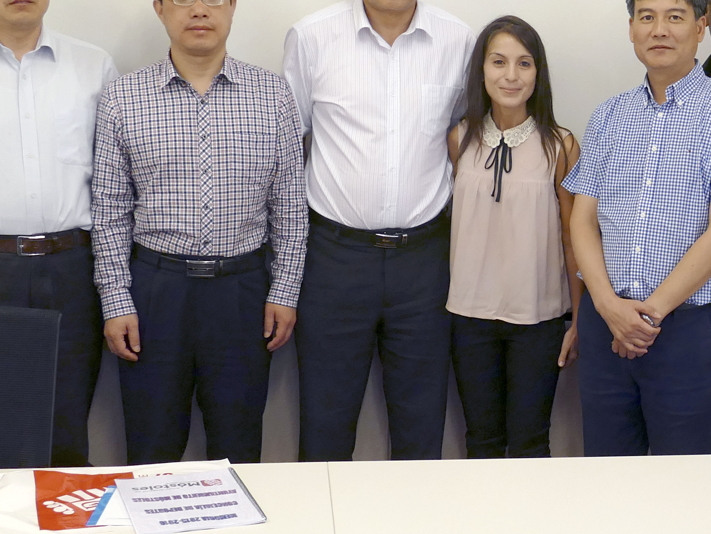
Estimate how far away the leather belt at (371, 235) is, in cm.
214.0
